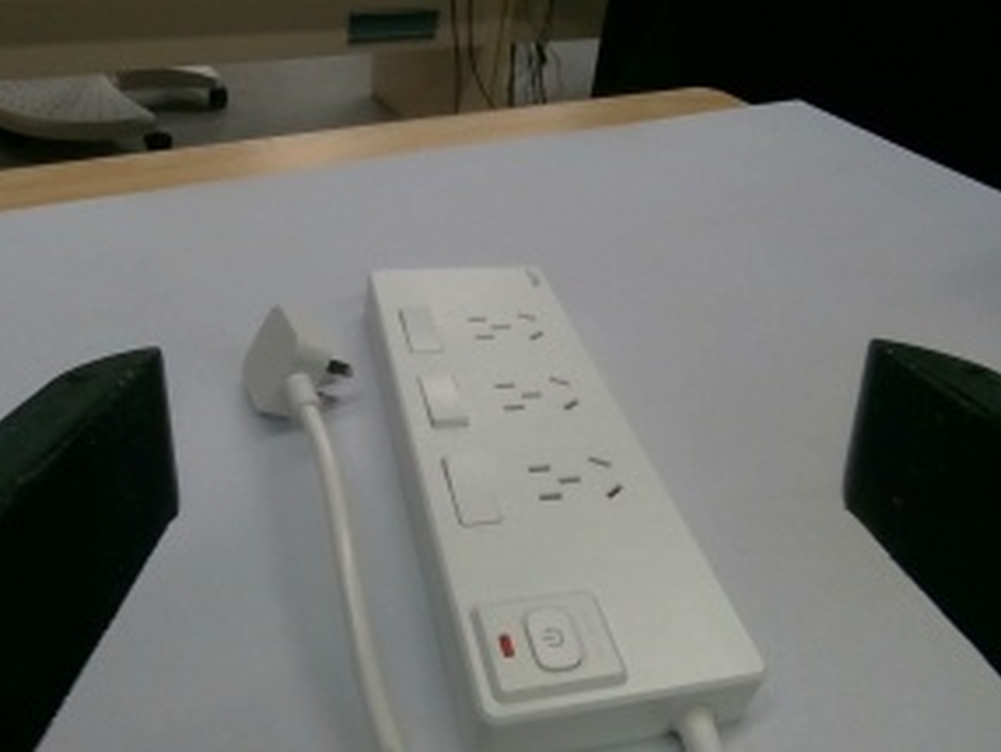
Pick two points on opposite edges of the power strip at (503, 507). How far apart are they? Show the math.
Actual size ≈ 8.7 cm
Edges: (418, 528), (656, 472)
Size in the image = sqrt((656 - 418)^2 + (528 - 472)^2) = 244 px
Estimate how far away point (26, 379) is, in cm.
31.1
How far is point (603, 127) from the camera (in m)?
0.604
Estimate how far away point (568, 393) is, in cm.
30.1
